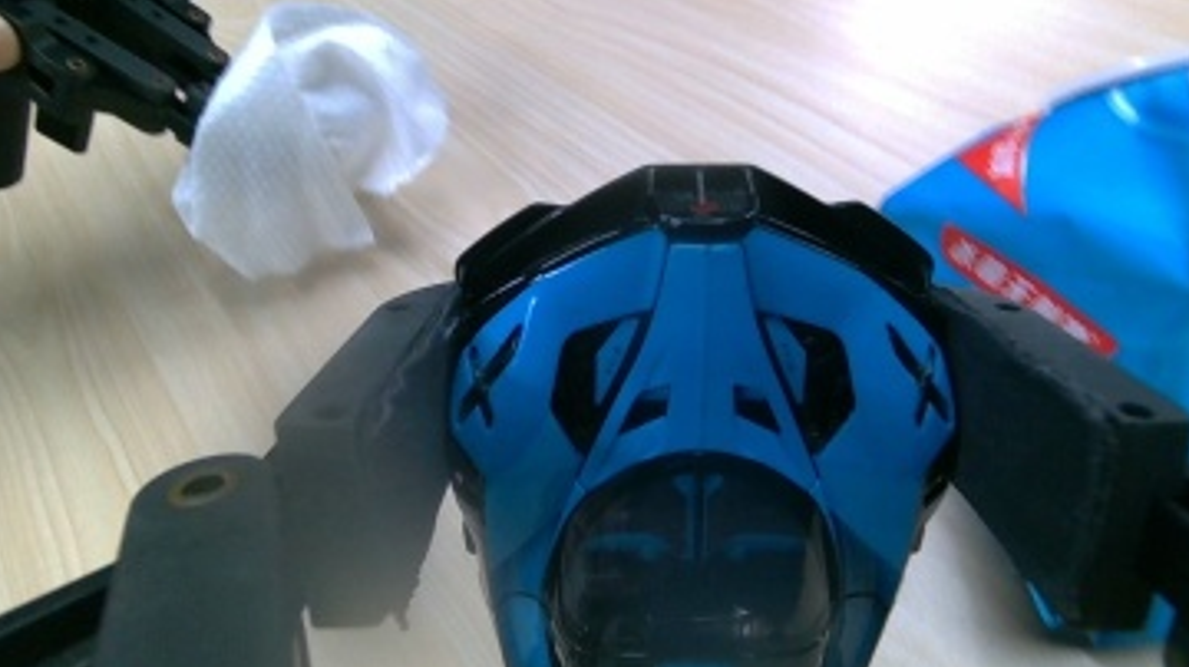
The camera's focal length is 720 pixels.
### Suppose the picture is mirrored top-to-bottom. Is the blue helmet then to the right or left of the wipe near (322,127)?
right

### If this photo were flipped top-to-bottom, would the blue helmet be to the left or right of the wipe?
right

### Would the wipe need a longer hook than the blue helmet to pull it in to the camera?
yes

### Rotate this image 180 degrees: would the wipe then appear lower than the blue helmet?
yes

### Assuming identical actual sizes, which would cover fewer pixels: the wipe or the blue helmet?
the wipe

